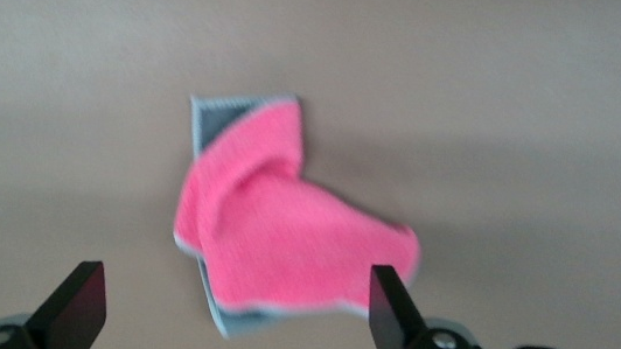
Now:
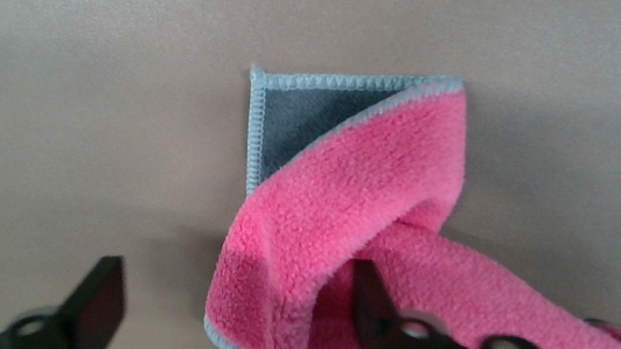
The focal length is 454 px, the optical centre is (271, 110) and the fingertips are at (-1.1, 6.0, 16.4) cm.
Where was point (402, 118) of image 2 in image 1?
[261, 117]
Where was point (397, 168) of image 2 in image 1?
[258, 141]
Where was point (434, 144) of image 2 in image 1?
[278, 129]
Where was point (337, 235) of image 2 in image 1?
[229, 173]
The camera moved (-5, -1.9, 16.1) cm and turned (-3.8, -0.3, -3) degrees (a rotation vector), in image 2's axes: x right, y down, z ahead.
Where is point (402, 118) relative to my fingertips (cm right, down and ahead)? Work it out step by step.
Same point in image 1: (261, 117)
Lens distortion: small
Without the rotation = (261, 117) rotated by (3.8, 0.3, 3) degrees = (264, 86)
Disparity in x = 264 − 402 = -138 px
Pixels from centre = 264 − 271 = -7 px
Depth = (focal length × move right − pixels from centre × move ahead) / disparity = (454 × (-5) − (-7) × 16.1) / (-138) = (-2270 − (-112.7)) / (-138) = -2157.3 / (-138) = 15.6 cm
Right of the camera = (x − centre x) × depth / focal length = (402 − 271) × 15.6 / 454 = 4.5 cm
Down from the camera = (y − centre y) × depth / focal length = (118 − 110) × 15.6 / 454 = 0.3 cm
Offset = (right, down, depth) − fingertips = (4.5, 0.3, 15.6) − (-1.1, 6.0, 16.4) = (5.6, -5.7, -0.8) cm
Between the fingers? no
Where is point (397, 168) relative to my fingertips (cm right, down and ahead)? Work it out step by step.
Same point in image 1: (258, 141)
Lens distortion: small
Without the rotation = (258, 141) rotated by (3.8, 0.3, 3) degrees = (260, 110)
Disparity in x = 260 − 397 = -137 px
Pixels from centre = 260 − 271 = -11 px
Depth = (focal length × move right − pixels from centre × move ahead) / disparity = (454 × (-5) − (-11) × 16.1) / (-137) = (-2270 − (-177.1)) / (-137) = -2092.9 / (-137) = 15.3 cm
Right of the camera = (x − centre x) × depth / focal length = (397 − 271) × 15.3 / 454 = 4.2 cm
Down from the camera = (y − centre y) × depth / focal length = (168 − 110) × 15.3 / 454 = 2.0 cm
Offset = (right, down, depth) − fingertips = (4.2, 2.0, 15.3) − (-1.1, 6.0, 16.4) = (5.3, -4.0, -1.1) cm
Between the fingers? no
